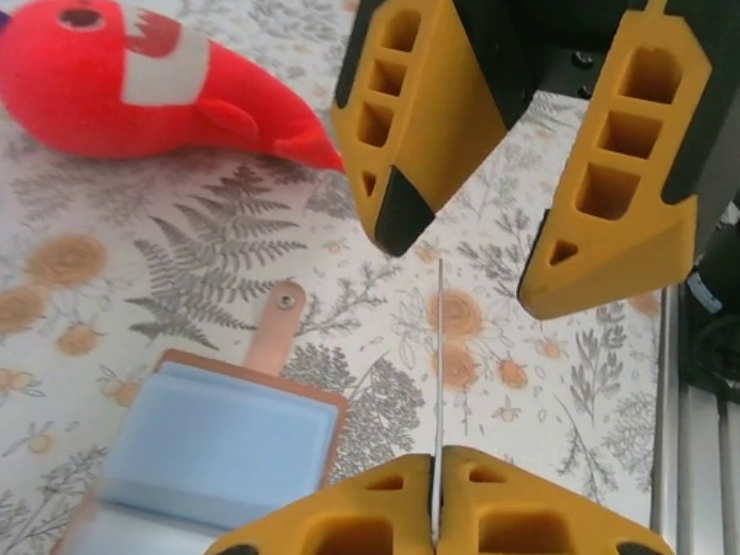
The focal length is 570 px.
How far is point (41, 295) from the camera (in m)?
0.315
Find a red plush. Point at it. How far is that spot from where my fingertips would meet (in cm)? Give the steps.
Where the fingertips would meet: pixel (435, 480), depth ≈ 9.3 cm
Red plush: pixel (102, 77), depth ≈ 32.0 cm
Forward = object depth - fingertip depth = 32.0 - 9.3 = 22.7 cm
Right of the fingertips ≈ -18.3 cm
Down from the fingertips ≈ -14.2 cm
Distance = sqrt(forward^2 + right^2 + down^2) = sqrt(22.7^2 + (-18.3)^2 + (-14.2)^2) = 32.4 cm
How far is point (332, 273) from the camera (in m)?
0.380
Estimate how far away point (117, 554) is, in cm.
24.1
